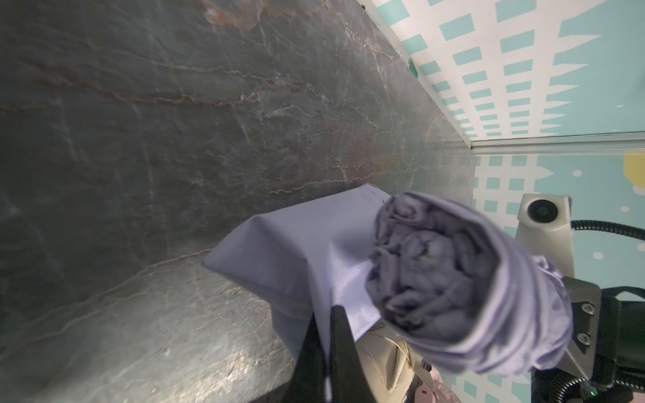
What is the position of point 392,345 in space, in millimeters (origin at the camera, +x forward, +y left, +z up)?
(175, -53, -109)

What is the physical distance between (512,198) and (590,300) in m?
0.52

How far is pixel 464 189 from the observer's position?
513 millimetres

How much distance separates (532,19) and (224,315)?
365mm

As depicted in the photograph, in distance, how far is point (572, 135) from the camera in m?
0.51

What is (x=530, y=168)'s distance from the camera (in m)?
0.57

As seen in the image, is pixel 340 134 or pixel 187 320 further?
pixel 340 134

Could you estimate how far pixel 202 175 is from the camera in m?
0.10

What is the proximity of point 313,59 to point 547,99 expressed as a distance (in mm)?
452

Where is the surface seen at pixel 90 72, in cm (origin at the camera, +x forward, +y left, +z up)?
(7.0, 7.3, 3.6)

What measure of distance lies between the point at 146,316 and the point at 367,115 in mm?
182

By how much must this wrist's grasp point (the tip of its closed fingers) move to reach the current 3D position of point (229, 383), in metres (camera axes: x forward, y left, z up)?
(0.021, 0.049, -0.040)

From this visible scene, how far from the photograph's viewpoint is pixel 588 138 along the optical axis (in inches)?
19.26

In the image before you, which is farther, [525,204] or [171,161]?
[525,204]

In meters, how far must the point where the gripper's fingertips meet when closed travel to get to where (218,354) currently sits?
0.06

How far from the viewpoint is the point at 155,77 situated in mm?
82

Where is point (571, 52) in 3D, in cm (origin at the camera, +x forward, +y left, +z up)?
(26.8, -29.4, 16.1)

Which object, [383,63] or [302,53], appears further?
[383,63]

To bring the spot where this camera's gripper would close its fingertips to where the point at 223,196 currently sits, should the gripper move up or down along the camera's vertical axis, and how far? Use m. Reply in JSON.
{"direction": "up", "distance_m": 0.050}

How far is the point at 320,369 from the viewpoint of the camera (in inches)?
2.51

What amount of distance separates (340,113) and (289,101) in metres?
0.05

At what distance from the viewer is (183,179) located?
92mm

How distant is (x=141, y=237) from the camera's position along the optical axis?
0.273ft

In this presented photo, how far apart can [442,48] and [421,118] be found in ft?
0.28

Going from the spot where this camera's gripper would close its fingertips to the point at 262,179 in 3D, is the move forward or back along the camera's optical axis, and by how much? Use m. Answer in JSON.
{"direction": "forward", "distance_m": 0.025}

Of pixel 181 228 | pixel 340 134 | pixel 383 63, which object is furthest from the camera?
pixel 383 63

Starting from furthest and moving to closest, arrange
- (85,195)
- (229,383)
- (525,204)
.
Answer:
1. (525,204)
2. (229,383)
3. (85,195)
